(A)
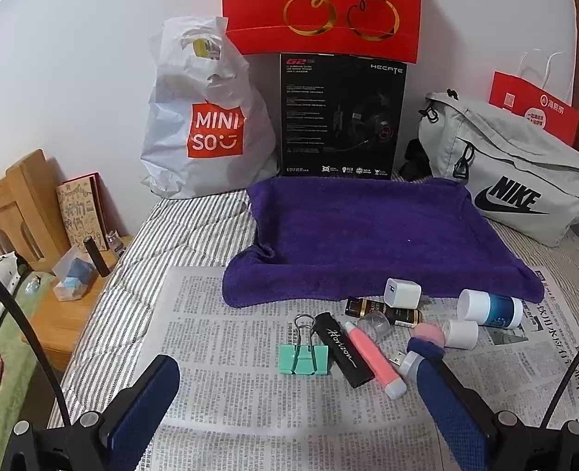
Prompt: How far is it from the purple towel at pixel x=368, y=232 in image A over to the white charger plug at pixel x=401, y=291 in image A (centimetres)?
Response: 13.5

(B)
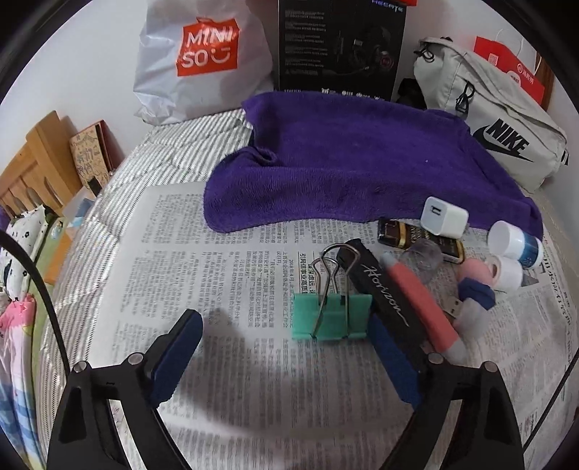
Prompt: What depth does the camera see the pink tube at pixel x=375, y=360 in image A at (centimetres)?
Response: 21.8

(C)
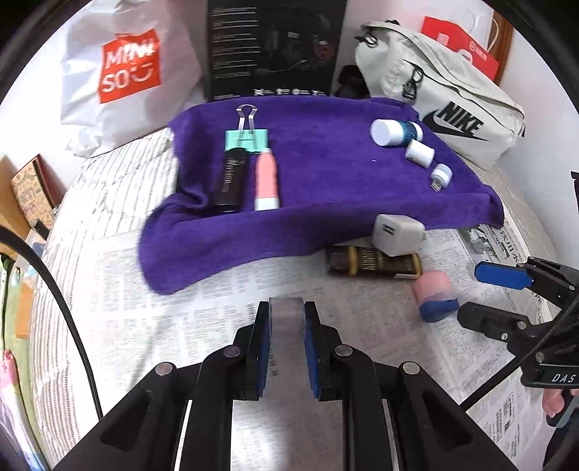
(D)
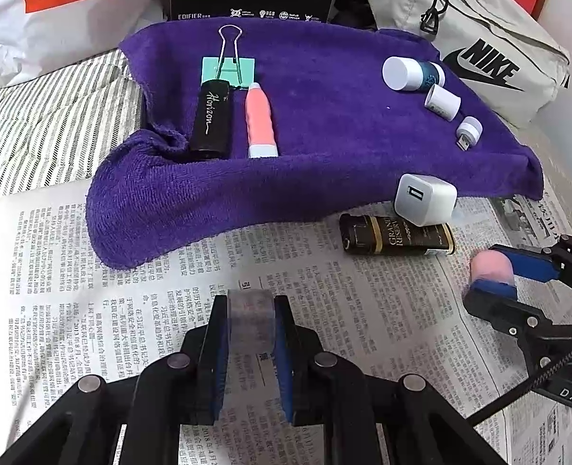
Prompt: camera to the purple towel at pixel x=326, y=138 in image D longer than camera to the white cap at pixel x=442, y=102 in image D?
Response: No

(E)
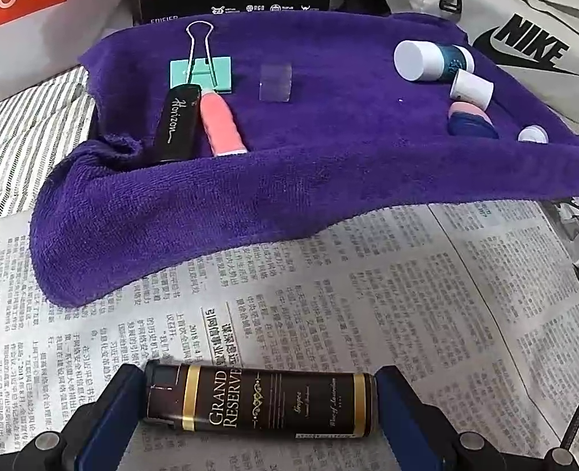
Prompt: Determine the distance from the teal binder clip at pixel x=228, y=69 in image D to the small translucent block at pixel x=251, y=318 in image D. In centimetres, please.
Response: 18.7

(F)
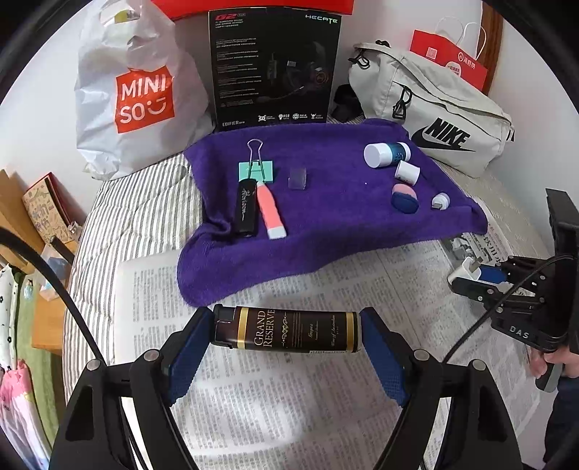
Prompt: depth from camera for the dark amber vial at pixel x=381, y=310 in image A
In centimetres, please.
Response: 26.6

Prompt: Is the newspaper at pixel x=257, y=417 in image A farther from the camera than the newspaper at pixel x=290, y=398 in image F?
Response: Yes

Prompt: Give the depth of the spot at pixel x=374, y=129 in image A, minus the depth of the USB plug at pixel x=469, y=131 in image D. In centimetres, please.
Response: 24.5

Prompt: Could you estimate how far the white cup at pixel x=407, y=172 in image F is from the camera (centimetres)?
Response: 26.4

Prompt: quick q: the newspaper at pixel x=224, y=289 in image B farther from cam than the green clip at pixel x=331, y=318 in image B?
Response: Yes

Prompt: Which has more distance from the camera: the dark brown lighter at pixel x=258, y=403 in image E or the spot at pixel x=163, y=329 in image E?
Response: spot at pixel x=163, y=329 in image E

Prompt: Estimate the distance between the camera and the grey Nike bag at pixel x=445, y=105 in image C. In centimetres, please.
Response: 23.3

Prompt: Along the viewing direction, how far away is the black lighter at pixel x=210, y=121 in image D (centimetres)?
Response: 16.7

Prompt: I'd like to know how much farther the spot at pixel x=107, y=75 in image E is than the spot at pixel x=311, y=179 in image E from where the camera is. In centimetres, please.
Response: 4.4

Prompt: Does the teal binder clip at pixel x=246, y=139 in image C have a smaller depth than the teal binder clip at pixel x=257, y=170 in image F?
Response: Yes

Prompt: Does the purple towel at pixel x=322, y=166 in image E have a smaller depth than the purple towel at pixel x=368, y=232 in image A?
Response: Yes

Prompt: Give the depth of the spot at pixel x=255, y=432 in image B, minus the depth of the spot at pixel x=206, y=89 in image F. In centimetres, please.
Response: -19.5

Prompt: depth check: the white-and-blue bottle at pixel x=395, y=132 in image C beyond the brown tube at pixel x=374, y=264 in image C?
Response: Yes

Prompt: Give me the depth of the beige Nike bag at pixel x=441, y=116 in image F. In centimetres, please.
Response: 26.9

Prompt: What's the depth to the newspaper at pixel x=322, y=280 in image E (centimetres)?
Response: 14.2

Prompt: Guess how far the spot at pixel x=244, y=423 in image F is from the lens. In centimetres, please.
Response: 12.7

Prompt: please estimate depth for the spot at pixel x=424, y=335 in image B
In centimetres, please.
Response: 10.4

